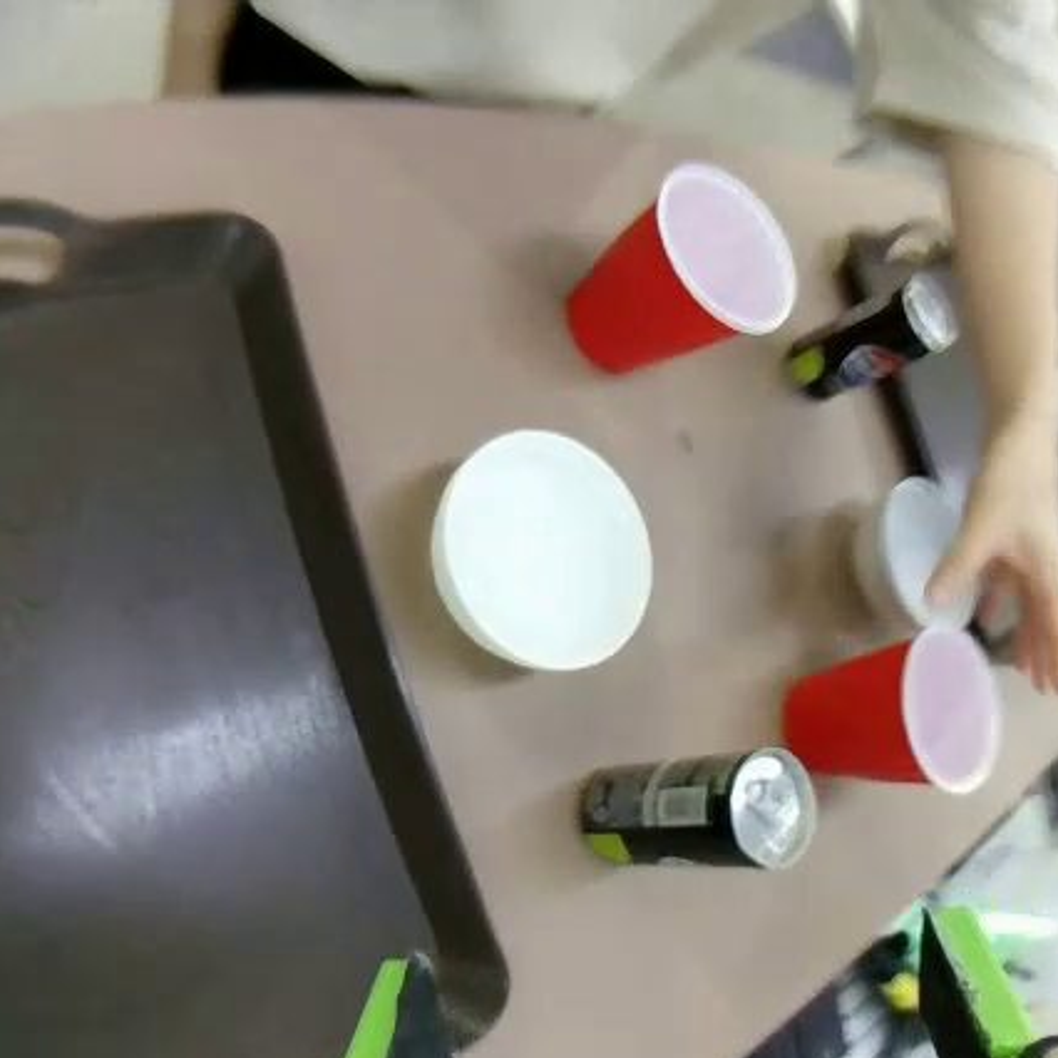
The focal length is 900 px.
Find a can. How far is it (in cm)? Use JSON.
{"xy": [723, 808], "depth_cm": 38.3}
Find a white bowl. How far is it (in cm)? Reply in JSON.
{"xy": [542, 540], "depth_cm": 43.9}
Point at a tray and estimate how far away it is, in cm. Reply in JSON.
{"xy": [132, 880], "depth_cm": 31.1}
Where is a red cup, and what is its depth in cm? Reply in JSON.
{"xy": [696, 304], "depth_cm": 44.7}
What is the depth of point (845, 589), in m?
0.662
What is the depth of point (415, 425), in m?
0.451
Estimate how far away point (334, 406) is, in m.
0.418
